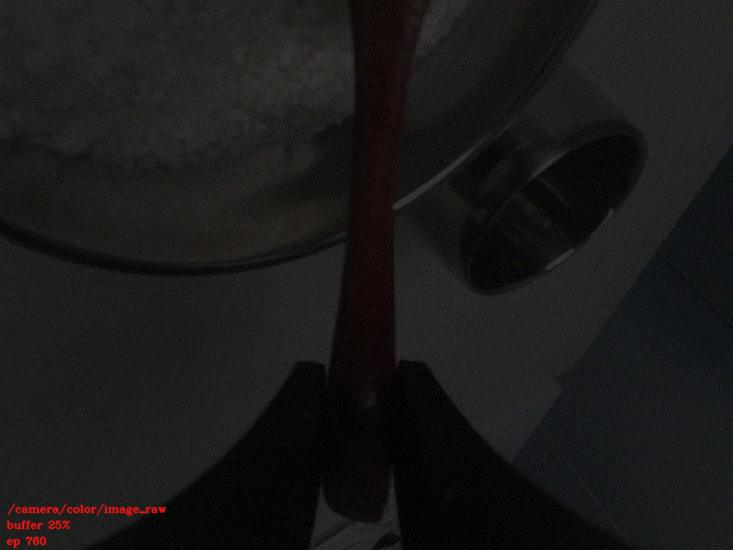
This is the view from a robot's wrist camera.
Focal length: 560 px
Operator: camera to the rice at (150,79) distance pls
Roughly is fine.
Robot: 11 cm
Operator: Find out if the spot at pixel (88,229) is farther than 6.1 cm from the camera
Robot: Yes
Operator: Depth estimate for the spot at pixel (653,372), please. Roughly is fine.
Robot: 97 cm
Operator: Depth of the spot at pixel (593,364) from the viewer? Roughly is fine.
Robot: 107 cm
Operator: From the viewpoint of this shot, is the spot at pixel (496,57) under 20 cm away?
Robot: Yes
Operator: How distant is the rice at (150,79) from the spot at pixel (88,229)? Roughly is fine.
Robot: 3 cm
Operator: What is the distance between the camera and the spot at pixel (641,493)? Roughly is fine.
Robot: 113 cm
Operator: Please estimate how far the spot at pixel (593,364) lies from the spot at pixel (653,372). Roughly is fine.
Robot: 12 cm
